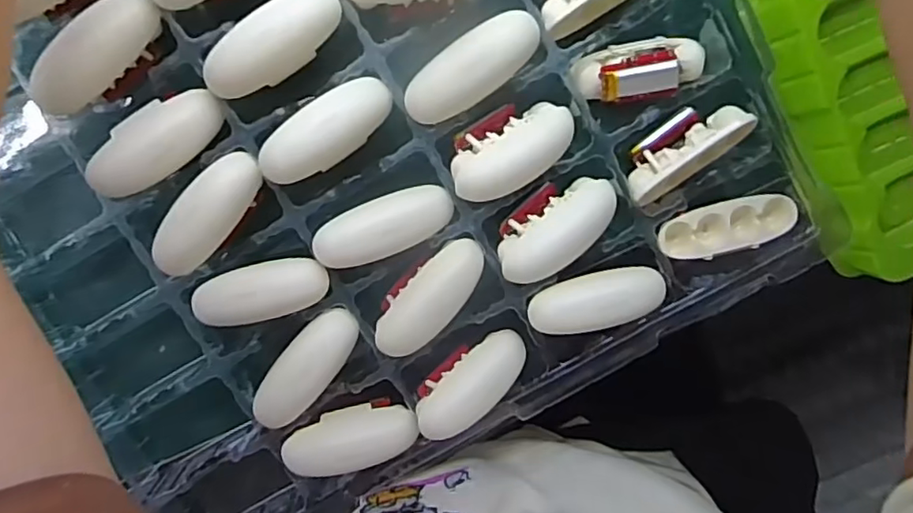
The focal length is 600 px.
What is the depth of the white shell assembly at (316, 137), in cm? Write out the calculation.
Edge pixels: (263, 175), (387, 87)
True size: about 7.0 cm
Apparent size = sqrt((387 - 263)^2 + (175 - 87)^2) = 152 px
Depth = focal length * true size / apparent size = 600 * 7.0 / 152 = 27.6 cm
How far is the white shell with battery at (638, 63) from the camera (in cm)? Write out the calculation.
Edge pixels: (573, 82), (705, 53)
True size: about 6.3 cm
Apparent size = sqrt((705 - 573)^2 + (82 - 53)^2) = 135 px
Depth = focal length * true size / apparent size = 600 * 6.3 / 135 = 28.0 cm
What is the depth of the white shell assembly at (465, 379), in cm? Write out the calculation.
Edge pixels: (418, 428), (526, 348)
True size: about 6.7 cm
Apparent size = sqrt((526 - 418)^2 + (428 - 348)^2) = 134 px
Depth = focal length * true size / apparent size = 600 * 6.7 / 134 = 30.0 cm
